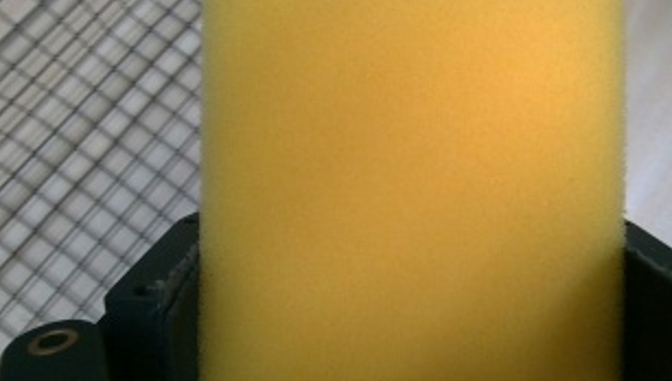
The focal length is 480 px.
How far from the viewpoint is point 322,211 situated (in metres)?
0.069

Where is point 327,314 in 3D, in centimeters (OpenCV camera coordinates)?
(-0.1, 1.8, 6.9)

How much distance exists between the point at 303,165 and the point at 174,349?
0.032m

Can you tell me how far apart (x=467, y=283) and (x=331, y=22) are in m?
0.042

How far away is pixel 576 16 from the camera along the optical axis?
0.068 metres

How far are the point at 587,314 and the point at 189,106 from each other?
0.661 ft

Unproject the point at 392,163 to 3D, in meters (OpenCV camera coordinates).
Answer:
(0.008, -0.004, 0.068)

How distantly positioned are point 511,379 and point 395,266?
0.025 m

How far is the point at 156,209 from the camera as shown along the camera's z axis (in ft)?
0.722

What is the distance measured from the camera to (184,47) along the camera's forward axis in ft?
0.773

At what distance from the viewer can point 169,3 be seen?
9.44 inches

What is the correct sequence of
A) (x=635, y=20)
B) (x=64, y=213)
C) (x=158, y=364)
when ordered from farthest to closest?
(x=635, y=20)
(x=64, y=213)
(x=158, y=364)

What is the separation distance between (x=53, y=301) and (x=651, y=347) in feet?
0.735

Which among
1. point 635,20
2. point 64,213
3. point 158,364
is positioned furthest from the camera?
point 635,20

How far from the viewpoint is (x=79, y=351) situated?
0.062m

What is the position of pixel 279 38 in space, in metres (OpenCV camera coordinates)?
(-0.008, -0.022, 0.069)

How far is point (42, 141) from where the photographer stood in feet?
0.740

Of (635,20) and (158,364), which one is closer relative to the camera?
(158,364)

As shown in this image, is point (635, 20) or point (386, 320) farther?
point (635, 20)

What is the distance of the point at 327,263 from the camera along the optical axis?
0.069 meters

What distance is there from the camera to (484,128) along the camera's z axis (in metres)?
0.068

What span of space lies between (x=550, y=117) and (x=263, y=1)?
0.045 metres

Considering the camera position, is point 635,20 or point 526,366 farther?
point 635,20
